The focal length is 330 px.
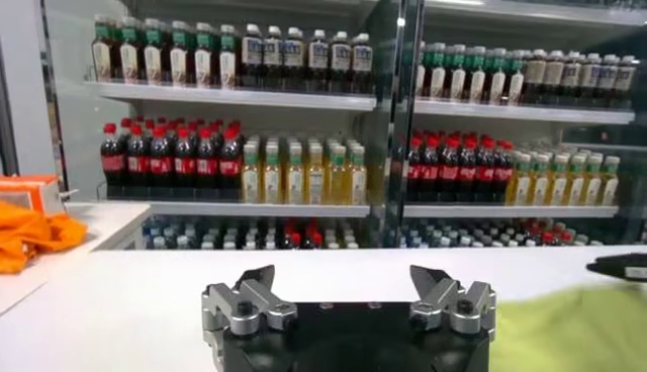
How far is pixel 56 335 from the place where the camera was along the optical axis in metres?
0.370

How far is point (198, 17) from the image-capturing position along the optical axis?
1260 mm

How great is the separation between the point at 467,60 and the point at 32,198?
125.6 centimetres

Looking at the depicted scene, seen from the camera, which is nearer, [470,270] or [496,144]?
[470,270]

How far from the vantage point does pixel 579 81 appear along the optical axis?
1.197m

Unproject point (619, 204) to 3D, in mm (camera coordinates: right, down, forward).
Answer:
(1142, 52, 1276)

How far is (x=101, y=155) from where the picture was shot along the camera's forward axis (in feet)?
3.305

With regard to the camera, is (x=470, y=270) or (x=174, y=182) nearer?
(x=470, y=270)

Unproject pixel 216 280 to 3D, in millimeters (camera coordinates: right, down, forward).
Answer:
(-160, 134, 499)

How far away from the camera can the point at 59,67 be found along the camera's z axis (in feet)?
2.910

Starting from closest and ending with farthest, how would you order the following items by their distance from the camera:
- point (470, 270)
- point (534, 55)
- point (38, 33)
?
point (470, 270)
point (38, 33)
point (534, 55)

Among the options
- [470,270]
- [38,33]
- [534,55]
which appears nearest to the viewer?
[470,270]

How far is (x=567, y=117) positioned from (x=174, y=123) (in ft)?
4.545

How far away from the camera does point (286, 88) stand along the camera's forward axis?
3.511 ft

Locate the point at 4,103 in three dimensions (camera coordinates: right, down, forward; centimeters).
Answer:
(-138.5, -37.9, 143.7)

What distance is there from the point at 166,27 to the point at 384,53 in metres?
0.662

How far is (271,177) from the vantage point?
1.096m

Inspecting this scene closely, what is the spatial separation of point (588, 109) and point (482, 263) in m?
1.004

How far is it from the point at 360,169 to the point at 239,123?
1.593ft

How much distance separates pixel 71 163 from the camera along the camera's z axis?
0.959 meters

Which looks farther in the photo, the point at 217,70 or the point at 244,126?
the point at 244,126

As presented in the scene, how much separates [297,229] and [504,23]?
1073 mm

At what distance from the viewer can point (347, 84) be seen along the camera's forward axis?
109.9cm
